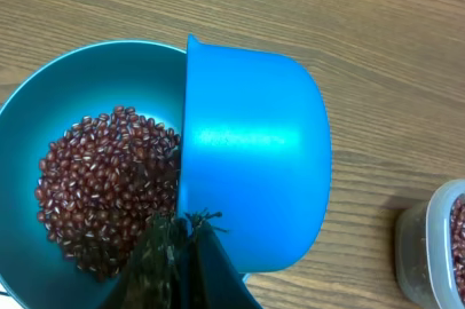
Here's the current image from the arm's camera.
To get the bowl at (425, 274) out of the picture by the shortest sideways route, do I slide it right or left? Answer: Right
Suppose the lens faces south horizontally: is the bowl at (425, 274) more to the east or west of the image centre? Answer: West
